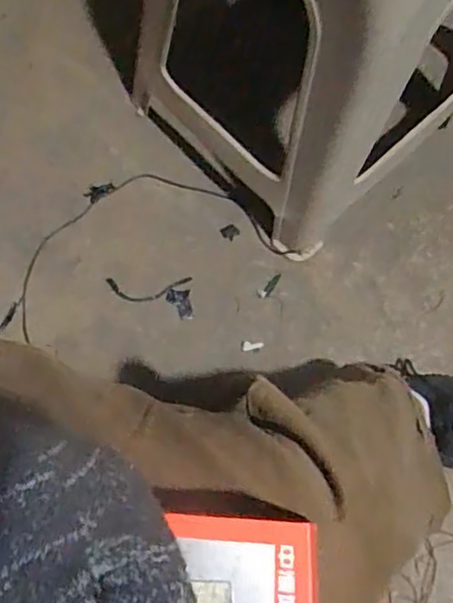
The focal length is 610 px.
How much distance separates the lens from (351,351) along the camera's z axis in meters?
0.820

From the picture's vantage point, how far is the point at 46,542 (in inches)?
6.57

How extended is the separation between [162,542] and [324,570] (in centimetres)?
15.8

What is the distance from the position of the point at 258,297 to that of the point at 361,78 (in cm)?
34.1

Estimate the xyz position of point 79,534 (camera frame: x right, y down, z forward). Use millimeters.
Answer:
(-42, 66, 178)

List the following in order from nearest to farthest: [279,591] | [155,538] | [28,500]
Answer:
1. [28,500]
2. [155,538]
3. [279,591]

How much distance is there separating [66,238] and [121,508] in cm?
66.7

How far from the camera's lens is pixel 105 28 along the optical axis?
2.957 feet

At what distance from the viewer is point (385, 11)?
49.5 centimetres

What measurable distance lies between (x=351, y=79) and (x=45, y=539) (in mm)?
530

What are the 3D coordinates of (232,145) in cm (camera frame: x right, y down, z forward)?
(0.6, -20.0, 76.0)

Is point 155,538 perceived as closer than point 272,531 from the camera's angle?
Yes

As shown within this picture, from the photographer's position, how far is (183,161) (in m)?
0.864

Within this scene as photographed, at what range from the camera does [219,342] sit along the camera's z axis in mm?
818

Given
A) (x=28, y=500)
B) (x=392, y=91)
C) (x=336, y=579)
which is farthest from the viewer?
(x=392, y=91)

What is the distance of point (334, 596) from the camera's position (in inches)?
12.80

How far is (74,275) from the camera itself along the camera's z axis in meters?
0.814

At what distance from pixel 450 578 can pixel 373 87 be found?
0.565m

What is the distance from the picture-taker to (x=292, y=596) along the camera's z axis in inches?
10.20

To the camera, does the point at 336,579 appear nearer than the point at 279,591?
No

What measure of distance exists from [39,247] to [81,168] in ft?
0.434

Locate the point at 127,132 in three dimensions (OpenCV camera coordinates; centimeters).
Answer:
(-14.8, -25.2, 87.3)
